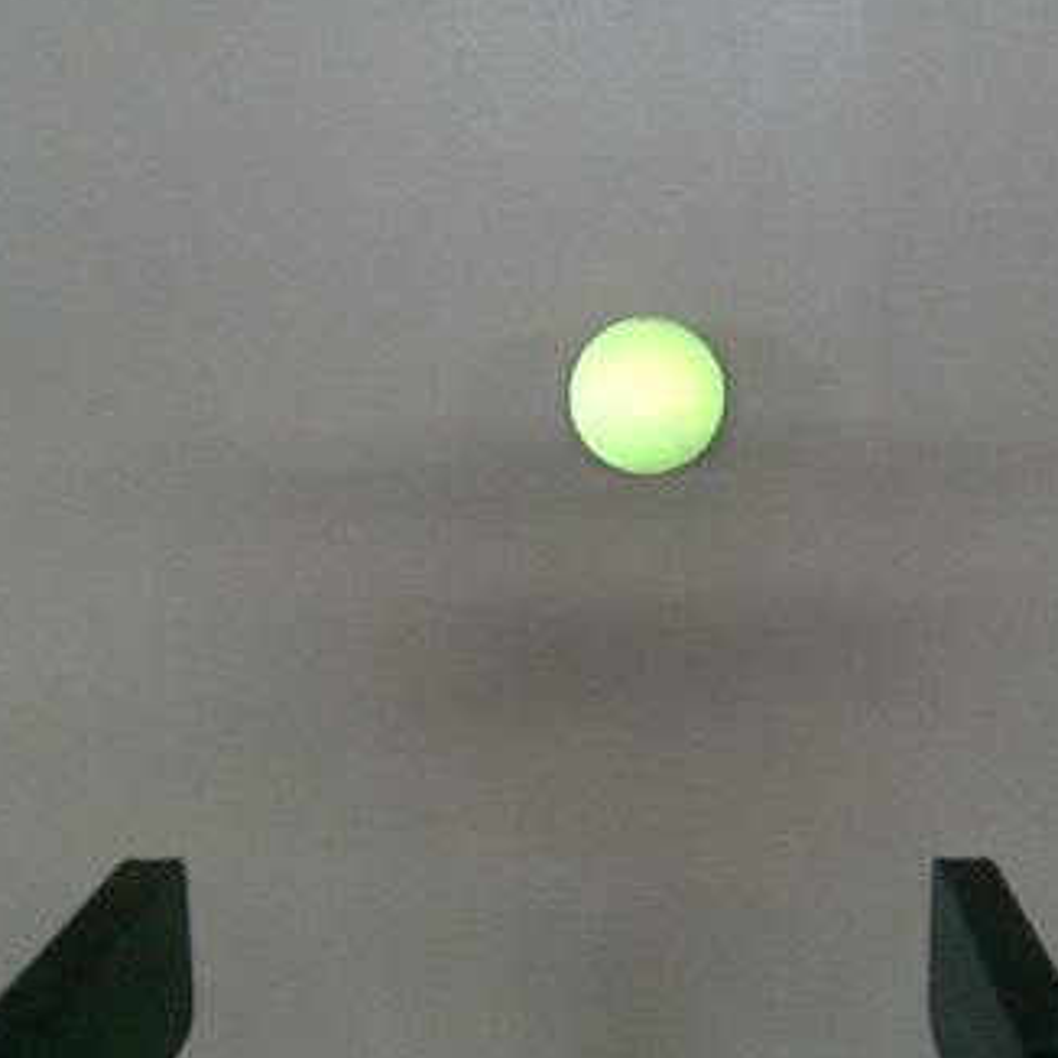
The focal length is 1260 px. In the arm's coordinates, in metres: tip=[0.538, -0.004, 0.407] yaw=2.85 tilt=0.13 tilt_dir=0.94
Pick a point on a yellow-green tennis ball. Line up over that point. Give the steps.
Yellow-green tennis ball: pixel (644, 387)
Going straight down, the gripper lands at: (654, 375)
Offset right in the picture ≈ -0.005 m
Offset up in the picture ≈ -0.005 m
Picture right, in the arm's axes = (cos(yaw), sin(yaw)) = (cos(2.85), sin(2.85)) = (-0.958, 0.287)
Picture up, in the arm's axes = (-sin(yaw), cos(yaw)) = (-0.287, -0.958)
Move = offset right * picture right + offset up * picture up = -0.005 * (-0.958, 0.287) + (-0.005) * (-0.287, -0.958) = (0.006, 0.003) m
Target = tip + move = (0.538, -0.004) + (0.006, 0.003) = (0.544, -0.001) m
Length of the move = sqrt(0.006^2 + 0.003^2) = 0.007 m
Lined up before the move (within 0.02 m)? 0.007 < 0.02, so yes
